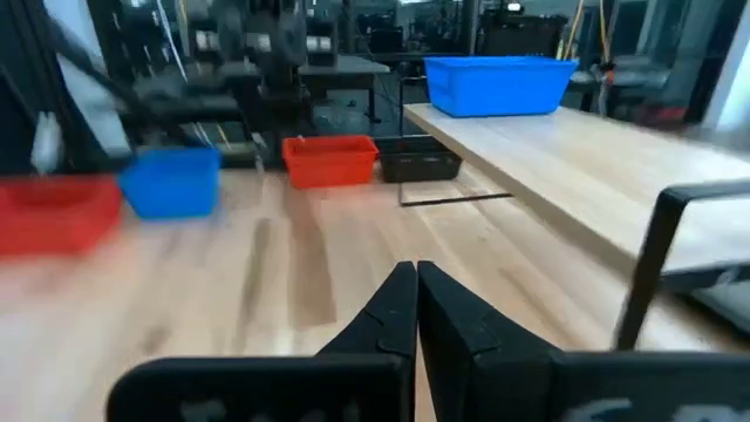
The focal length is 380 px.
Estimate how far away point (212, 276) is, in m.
0.41
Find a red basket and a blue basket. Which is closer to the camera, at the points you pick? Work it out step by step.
Red basket: pixel (329, 160), depth ≈ 62.8 cm
Blue basket: pixel (483, 87), depth ≈ 42.3 cm
Compare the depths: 42.3 < 62.8
Closer: blue basket
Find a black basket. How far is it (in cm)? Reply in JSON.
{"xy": [417, 160], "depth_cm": 66.0}
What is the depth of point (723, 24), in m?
4.08
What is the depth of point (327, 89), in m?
1.08
